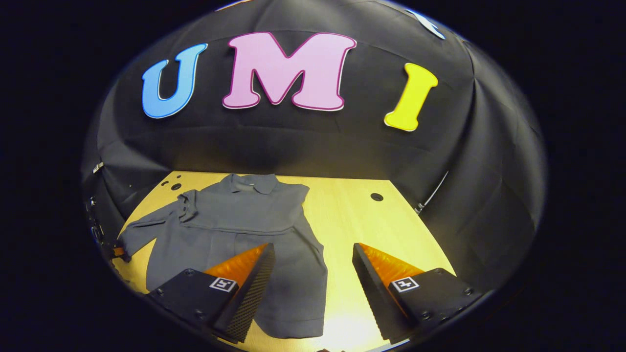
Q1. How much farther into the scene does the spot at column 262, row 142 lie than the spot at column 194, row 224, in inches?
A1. 6.7 inches

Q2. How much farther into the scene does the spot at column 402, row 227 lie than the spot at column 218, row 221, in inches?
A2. 3.5 inches

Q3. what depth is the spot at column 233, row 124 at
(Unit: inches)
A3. 16.8 inches

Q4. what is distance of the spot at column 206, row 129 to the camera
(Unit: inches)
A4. 16.5 inches

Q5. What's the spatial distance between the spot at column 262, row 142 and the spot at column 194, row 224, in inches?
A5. 14.6 inches

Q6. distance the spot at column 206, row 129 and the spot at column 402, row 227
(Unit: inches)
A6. 30.2 inches

